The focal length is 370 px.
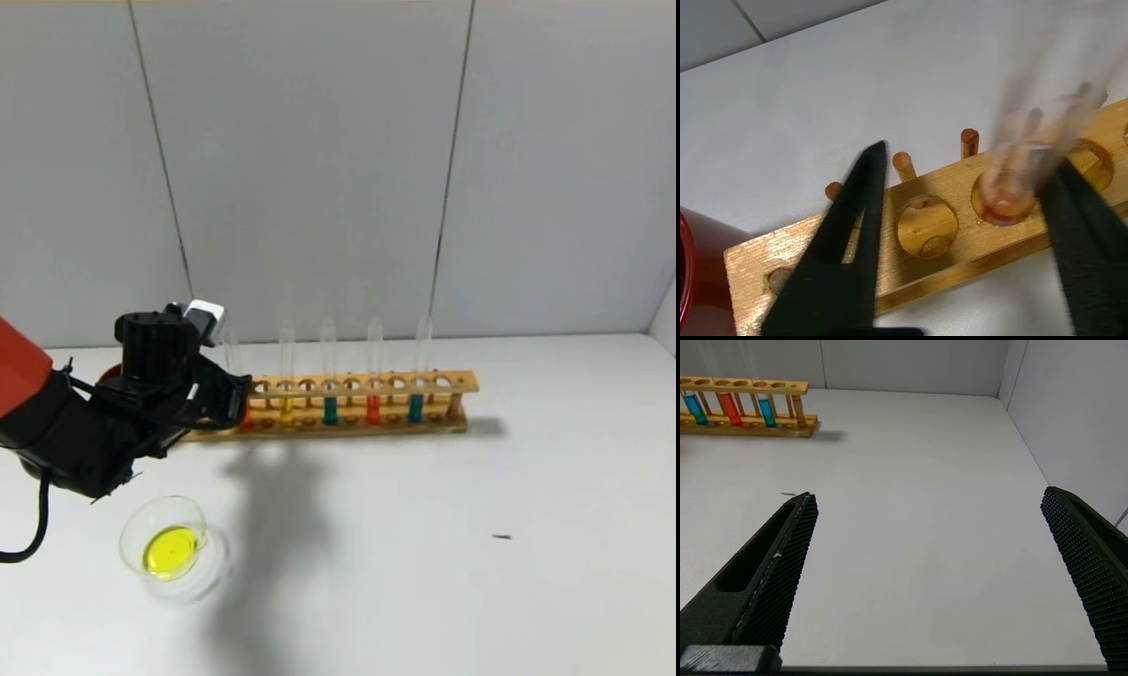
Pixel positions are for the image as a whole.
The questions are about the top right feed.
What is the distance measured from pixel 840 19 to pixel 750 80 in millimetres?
85

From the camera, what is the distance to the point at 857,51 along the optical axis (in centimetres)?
27.9

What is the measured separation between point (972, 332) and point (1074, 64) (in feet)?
0.616

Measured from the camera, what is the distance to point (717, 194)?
252mm

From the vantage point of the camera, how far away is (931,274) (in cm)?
12.2

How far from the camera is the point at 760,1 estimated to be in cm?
27.0

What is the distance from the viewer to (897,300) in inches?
7.74

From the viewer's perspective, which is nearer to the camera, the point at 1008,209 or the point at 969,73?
the point at 1008,209

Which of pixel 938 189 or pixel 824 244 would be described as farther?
pixel 938 189

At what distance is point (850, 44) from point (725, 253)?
19.5cm

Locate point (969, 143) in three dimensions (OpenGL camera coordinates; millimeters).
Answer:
(28, 10, -151)

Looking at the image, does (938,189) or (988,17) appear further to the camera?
(988,17)

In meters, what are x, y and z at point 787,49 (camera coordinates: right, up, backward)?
(-0.091, 0.092, -0.291)

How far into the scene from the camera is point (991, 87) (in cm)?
24.9

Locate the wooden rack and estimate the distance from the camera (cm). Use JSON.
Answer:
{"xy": [922, 269], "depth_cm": 12.2}

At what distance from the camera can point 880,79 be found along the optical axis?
26.6 cm

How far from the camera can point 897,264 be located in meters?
0.124

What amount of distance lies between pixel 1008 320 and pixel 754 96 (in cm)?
23.2
